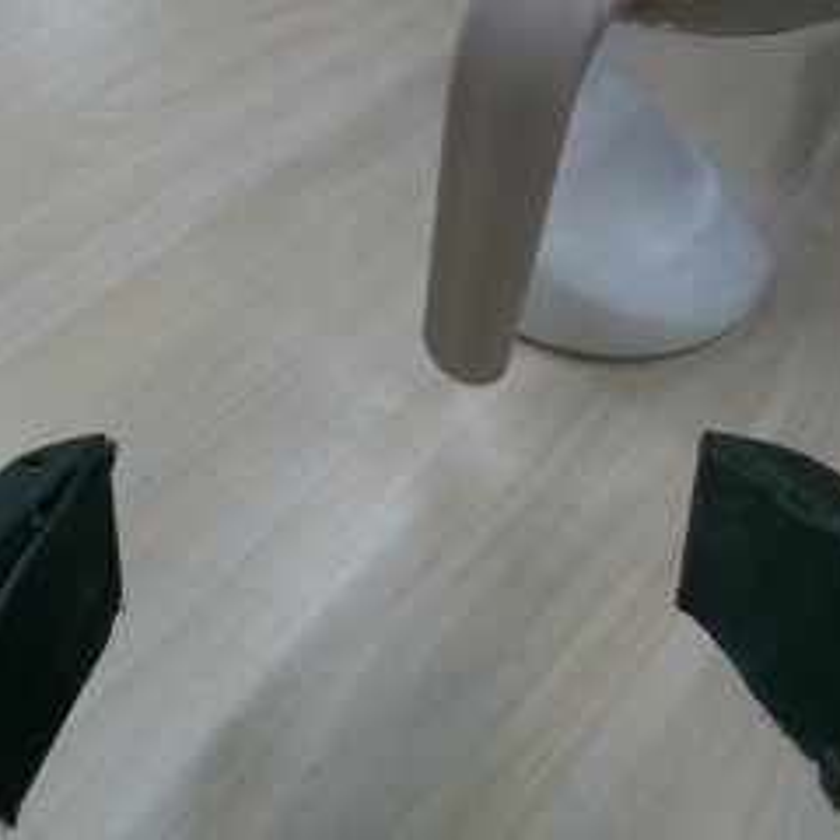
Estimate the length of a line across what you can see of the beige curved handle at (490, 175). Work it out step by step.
Physical span ~ 1.7 cm
Edge pixels: (441, 160), (551, 195)
Apparent span = sqrt((551 - 441)**2 + (195 - 160)**2) = 115 px
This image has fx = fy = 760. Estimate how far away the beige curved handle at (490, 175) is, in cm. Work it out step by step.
Depth = focal length * physical span / apparent span = 760 * 1.7 / 115 = 11.2 cm
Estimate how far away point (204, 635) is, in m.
0.14
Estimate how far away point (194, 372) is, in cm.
17.9
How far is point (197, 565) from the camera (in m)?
0.15
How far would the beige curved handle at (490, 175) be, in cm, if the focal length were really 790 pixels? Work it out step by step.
Depth = focal length * physical span / apparent span = 790 * 1.7 / 115 = 11.7 cm
